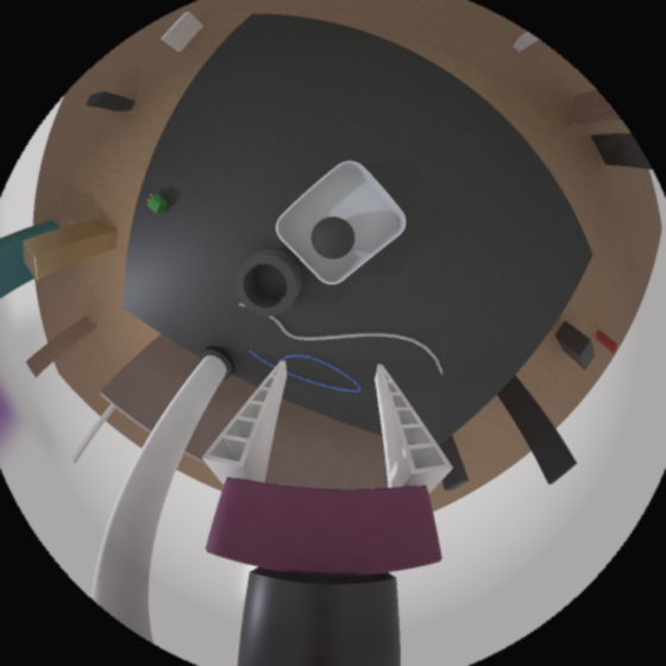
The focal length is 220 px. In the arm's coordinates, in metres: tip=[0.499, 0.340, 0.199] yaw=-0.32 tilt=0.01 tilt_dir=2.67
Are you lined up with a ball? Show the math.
Ball: pixel (333, 238)
Spot straight below the gripper: (336, 281)
Offset right in the image: about -0.007 m
Offset up in the image: about 0.081 m
Image right, in the arm's axes = (cos(yaw), sin(yaw)) = (cos(-0.32), sin(-0.32)) = (0.949, -0.315)
Image up, in the arm's axes = (-sin(yaw), cos(yaw)) = (0.315, 0.949)
Move = offset right * image right + offset up * image up = -0.007 * (0.949, -0.315) + 0.081 * (0.315, 0.949) = (0.019, 0.079) m
Goal = tip + move = (0.499, 0.340) + (0.019, 0.079) = (0.518, 0.419) m
Length of the move = sqrt(0.019^2 + 0.079^2) = 0.081 m
Lined up (within 0.02 m)? 0.081 >= 0.02, so no
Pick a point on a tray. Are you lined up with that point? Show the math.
Tray: pixel (349, 205)
Spot straight below the gripper: (336, 281)
Offset right in the image: about 0.014 m
Offset up in the image: about 0.134 m
Image right, in the arm's axes = (cos(yaw), sin(yaw)) = (cos(-0.32), sin(-0.32)) = (0.949, -0.315)
Image up, in the arm's axes = (-sin(yaw), cos(yaw)) = (0.315, 0.949)
Move = offset right * image right + offset up * image up = 0.014 * (0.949, -0.315) + 0.134 * (0.315, 0.949) = (0.055, 0.123) m
Goal = tip + move = (0.499, 0.340) + (0.055, 0.123) = (0.554, 0.463) m
Length of the move = sqrt(0.055^2 + 0.123^2) = 0.135 m
Lined up (within 0.02 m)? 0.135 >= 0.02, so no
